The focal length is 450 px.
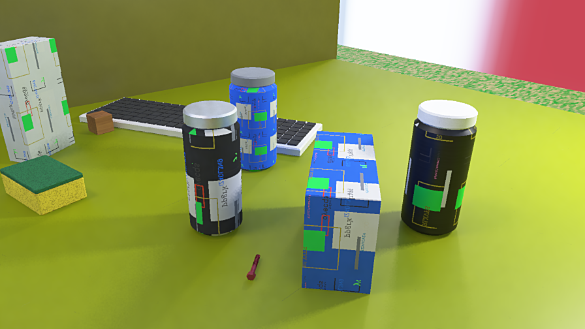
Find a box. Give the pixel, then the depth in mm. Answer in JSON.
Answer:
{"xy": [32, 99], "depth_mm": 655}

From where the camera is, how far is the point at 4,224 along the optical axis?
1.720ft

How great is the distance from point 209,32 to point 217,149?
703mm

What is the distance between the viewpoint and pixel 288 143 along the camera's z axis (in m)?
0.725

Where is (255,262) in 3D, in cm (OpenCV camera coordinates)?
(-3.8, 10.0, 46.0)

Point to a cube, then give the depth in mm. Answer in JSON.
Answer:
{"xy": [100, 122], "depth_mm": 780}

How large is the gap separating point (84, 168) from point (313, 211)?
0.424 metres

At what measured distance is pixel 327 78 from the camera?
1183mm

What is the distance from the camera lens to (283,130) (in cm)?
77.8

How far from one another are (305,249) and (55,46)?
1.723ft

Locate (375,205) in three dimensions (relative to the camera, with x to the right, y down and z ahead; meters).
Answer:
(0.072, 0.035, 0.387)

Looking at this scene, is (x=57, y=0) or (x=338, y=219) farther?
(x=57, y=0)

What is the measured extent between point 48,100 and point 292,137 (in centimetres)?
38.1

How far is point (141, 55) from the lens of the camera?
986 millimetres

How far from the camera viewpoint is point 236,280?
443 mm

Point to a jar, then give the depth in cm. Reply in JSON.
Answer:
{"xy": [213, 166], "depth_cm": 46.9}

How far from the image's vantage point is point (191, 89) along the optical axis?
1.059m

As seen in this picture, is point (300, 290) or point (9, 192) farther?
point (9, 192)

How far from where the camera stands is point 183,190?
0.609 metres

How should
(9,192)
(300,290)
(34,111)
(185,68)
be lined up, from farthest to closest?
(185,68) > (34,111) > (9,192) > (300,290)
